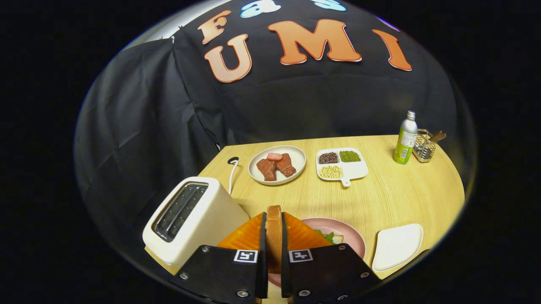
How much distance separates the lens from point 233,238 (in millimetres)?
86

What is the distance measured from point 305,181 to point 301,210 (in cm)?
10.7

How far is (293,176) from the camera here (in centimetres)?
38.1

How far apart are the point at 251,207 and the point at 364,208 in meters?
0.285

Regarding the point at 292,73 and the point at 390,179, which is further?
the point at 292,73

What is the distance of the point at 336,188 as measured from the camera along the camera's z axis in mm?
334

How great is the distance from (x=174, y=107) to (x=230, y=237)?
0.881 m

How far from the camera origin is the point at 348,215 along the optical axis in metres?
0.251

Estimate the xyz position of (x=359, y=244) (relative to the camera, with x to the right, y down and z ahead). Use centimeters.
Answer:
(15.6, 18.1, 16.5)

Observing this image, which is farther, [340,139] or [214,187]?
[340,139]

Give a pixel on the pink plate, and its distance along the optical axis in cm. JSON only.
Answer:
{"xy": [353, 237], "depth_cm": 18.6}

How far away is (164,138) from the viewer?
0.622 meters

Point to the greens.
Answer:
(329, 237)

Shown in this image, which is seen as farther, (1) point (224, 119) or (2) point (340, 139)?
(1) point (224, 119)

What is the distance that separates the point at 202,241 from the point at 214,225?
0.126 ft

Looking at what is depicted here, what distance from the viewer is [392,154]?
368mm

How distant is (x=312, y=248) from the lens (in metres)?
0.072

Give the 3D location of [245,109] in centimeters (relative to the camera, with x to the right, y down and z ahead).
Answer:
(-15.9, -31.2, 72.0)

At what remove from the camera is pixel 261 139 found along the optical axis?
828 millimetres
